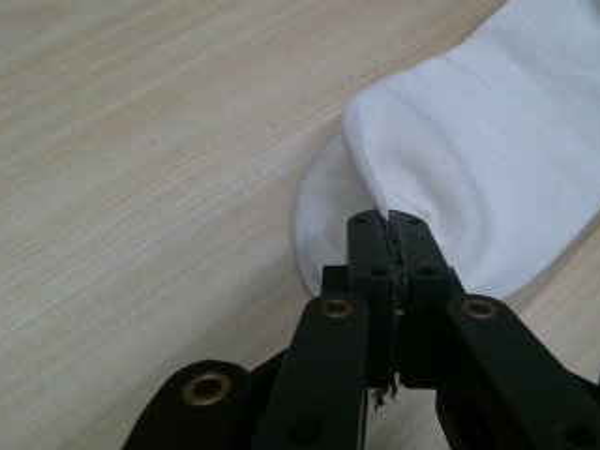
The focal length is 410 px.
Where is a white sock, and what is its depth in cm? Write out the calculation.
Location: (494, 143)
Endpoints: (427, 62), (582, 225)
Size in the image = sqrt((582 - 427)**2 + (225 - 62)**2) = 225 px
Actual size ~ 7.9 cm
Distance = focal length * actual size / size in the image = 410 * 7.9 / 225 = 14.4 cm
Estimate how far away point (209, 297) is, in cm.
12.0
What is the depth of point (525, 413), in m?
0.050
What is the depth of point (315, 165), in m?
0.142
